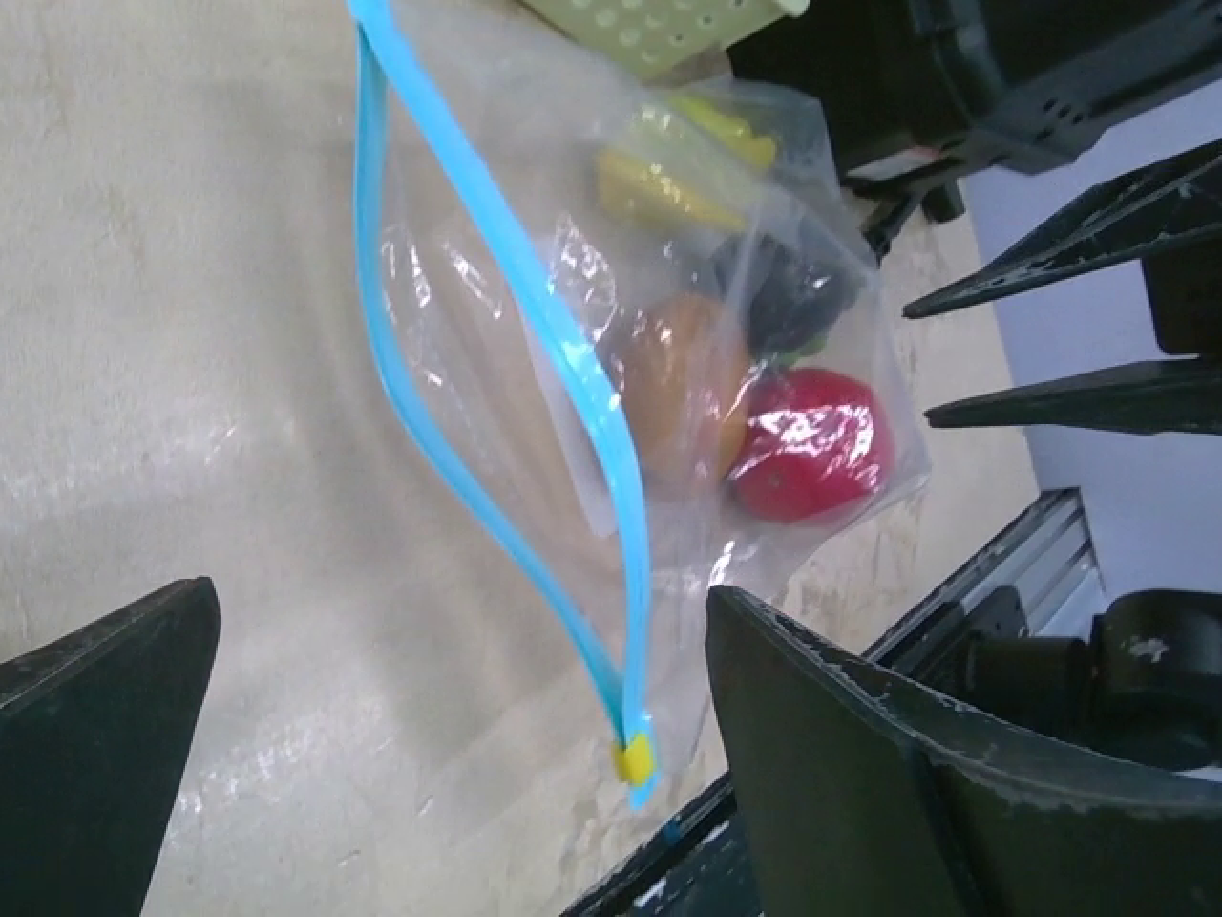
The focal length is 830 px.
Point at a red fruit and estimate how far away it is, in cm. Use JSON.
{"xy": [812, 469], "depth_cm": 34.5}
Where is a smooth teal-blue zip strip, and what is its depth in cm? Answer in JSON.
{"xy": [384, 48], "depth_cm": 22.4}
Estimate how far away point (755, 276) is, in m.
0.35
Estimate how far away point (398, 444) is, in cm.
28.4
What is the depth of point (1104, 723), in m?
0.43
